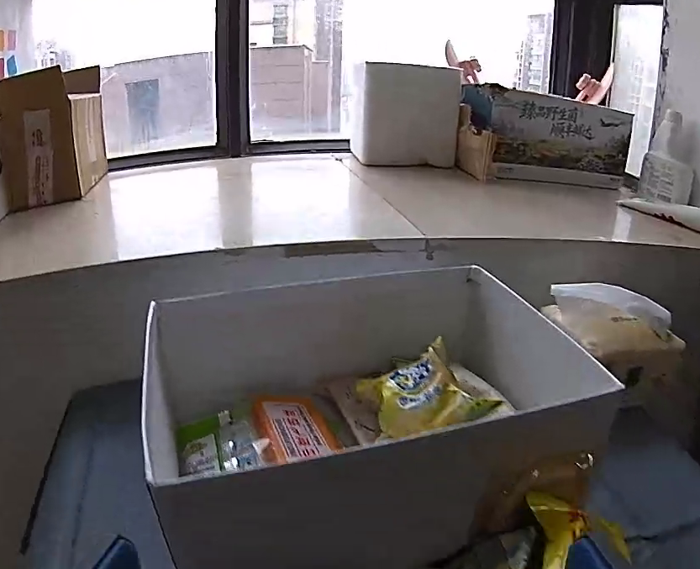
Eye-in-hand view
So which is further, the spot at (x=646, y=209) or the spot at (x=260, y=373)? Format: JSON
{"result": "spot at (x=646, y=209)"}
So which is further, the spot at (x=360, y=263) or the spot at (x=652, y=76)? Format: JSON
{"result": "spot at (x=652, y=76)"}
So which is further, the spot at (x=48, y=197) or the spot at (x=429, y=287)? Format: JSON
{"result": "spot at (x=48, y=197)"}
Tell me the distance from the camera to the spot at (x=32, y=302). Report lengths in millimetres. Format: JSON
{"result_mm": 438}
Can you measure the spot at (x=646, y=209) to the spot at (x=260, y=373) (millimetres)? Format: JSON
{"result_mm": 668}
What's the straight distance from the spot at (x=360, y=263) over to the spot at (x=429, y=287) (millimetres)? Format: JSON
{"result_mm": 80}
